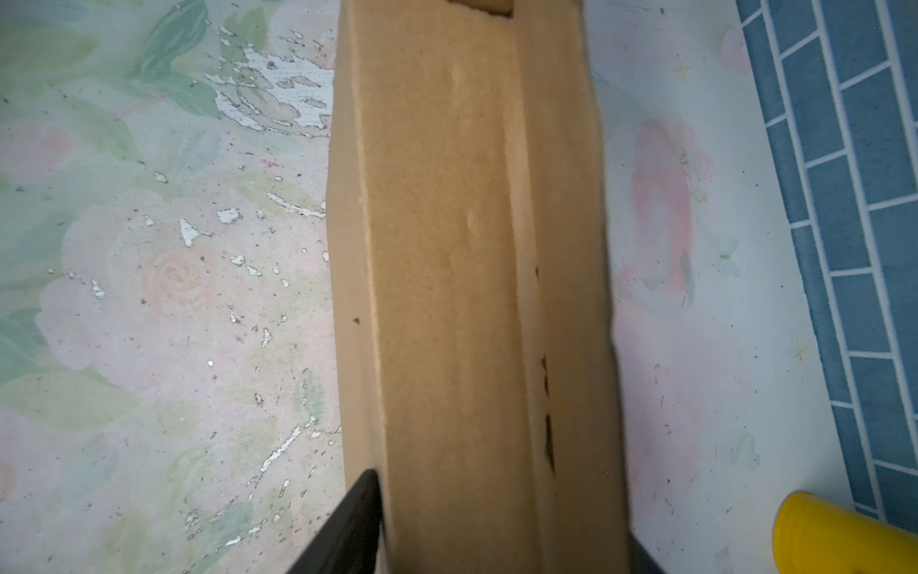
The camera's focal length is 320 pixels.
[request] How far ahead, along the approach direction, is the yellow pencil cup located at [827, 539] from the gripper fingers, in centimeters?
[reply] 11.5 centimeters
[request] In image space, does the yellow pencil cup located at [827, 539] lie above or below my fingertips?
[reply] below
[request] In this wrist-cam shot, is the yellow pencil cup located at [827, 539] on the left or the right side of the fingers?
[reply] right
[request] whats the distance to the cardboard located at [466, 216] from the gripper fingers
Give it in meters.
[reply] 0.071 meters
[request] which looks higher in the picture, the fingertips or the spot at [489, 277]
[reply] the spot at [489, 277]
